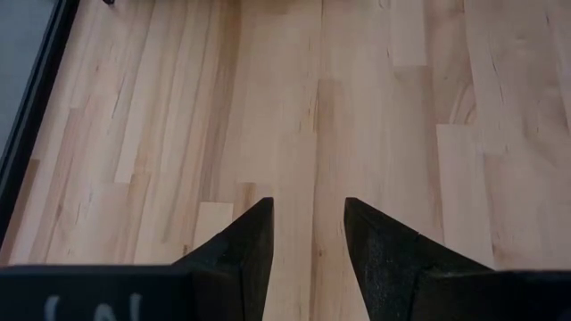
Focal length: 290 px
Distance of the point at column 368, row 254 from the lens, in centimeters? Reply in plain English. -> Along the camera's viewing axis, the point at column 368, row 254 is 8.4 centimeters out.
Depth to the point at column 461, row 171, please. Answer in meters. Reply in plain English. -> The point at column 461, row 171 is at a depth of 0.318 meters.
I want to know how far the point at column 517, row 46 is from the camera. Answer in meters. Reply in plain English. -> Relative to the camera, the point at column 517, row 46 sits at a depth of 0.350 meters.
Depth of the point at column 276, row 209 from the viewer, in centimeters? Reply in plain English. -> The point at column 276, row 209 is at a depth of 33.0 centimeters.
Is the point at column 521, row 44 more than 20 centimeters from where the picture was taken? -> yes
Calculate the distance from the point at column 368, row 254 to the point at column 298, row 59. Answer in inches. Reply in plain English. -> The real-world distance between the point at column 368, row 254 and the point at column 298, row 59 is approximately 13.4 inches.
